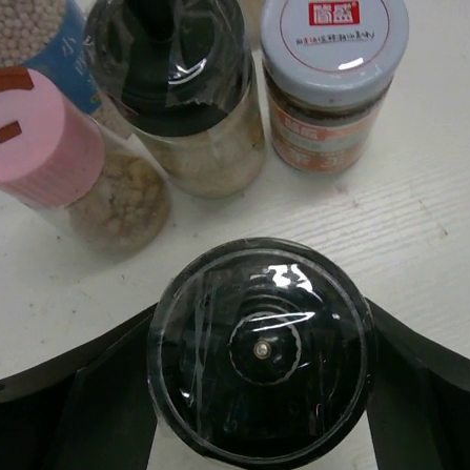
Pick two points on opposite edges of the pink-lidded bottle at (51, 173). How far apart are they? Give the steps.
Actual size ≈ 4.6 cm
Edge pixels: (31, 207), (86, 116)
Size in pixels = √((86 - 31)² + (207 - 116)²) = 106 px
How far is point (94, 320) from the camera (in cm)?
24.5
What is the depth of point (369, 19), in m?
0.166
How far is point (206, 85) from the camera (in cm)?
14.8
